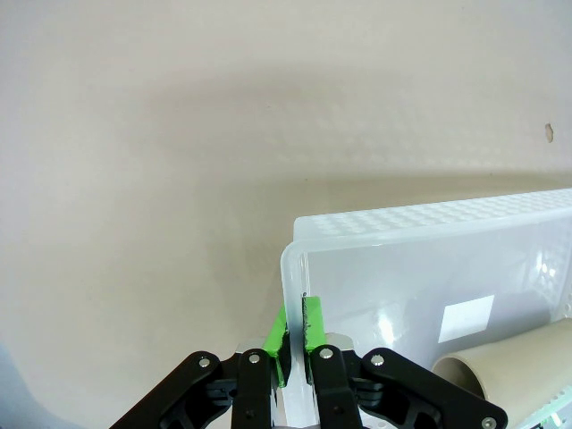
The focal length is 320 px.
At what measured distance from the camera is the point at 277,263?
22.5 cm

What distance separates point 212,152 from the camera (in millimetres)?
206

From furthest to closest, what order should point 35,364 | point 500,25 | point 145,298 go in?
1. point 35,364
2. point 145,298
3. point 500,25

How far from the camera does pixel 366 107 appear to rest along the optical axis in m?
0.19

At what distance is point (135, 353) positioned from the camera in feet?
0.85

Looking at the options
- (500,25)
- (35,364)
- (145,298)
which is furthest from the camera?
(35,364)

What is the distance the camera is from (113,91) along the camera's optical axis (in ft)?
0.64

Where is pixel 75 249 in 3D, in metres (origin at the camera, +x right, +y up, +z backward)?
(-0.176, -0.026, -0.232)

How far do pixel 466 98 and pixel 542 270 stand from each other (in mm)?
160

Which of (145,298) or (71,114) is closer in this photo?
(71,114)

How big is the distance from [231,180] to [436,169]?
5.46 inches

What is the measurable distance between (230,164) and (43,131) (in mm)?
163

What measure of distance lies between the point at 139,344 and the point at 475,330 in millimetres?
290

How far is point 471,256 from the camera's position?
210mm

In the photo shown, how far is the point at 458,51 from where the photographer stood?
178 millimetres

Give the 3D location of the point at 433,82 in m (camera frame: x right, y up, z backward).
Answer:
(0.098, 0.090, -0.186)

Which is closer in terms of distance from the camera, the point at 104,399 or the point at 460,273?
the point at 460,273

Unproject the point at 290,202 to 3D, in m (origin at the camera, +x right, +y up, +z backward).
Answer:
(0.004, 0.011, -0.213)

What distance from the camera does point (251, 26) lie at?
0.18 m

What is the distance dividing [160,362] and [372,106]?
273mm

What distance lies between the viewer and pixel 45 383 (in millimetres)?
293

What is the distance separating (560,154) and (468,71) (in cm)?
11.1

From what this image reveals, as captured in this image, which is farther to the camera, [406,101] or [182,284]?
[182,284]
